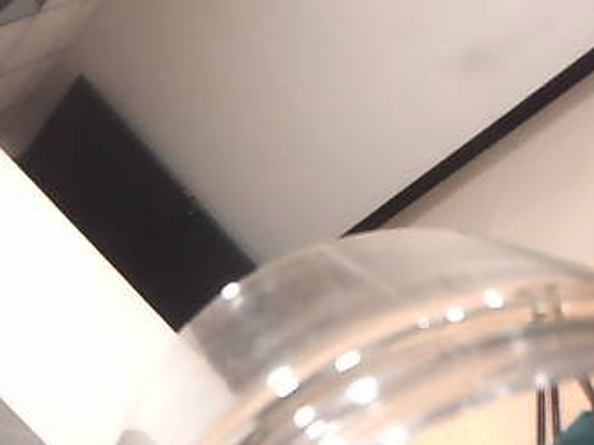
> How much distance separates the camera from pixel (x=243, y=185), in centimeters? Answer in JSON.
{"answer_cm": 450.7}
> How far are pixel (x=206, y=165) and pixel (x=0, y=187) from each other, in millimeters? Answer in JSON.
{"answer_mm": 1668}
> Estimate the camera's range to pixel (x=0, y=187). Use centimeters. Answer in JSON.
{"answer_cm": 294.9}
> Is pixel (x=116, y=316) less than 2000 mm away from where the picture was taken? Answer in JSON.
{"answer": false}
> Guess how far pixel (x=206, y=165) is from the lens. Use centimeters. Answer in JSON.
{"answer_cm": 449.4}
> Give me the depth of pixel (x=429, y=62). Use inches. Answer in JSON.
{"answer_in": 158.1}
